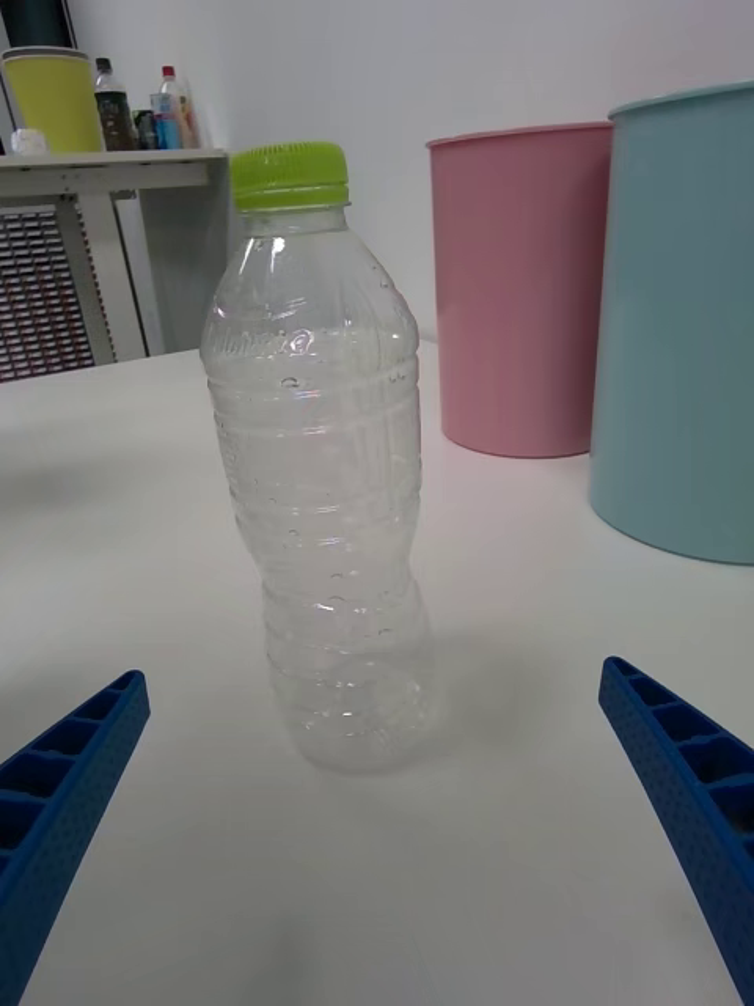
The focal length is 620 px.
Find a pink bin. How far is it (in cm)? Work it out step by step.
Pixel: (519, 242)
Edges: (519, 131), (534, 456)
Apparent size = √((534 - 519)² + (456 - 131)²) = 325 px
Real size ≈ 21.8 cm
Distance = focal length × real size / apparent size = 620 × 21.8 / 325 = 41.6 cm
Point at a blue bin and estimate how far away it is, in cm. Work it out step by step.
Pixel: (674, 396)
Edges: (672, 95), (672, 550)
Apparent size = 550 - 95 = 455 px
Real size ≈ 21.9 cm
Distance = focal length × real size / apparent size = 620 × 21.9 / 455 = 29.8 cm
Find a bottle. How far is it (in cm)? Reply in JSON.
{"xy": [310, 368], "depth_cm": 15.8}
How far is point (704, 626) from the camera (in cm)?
28.6
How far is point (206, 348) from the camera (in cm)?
16.9
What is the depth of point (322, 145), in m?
0.151
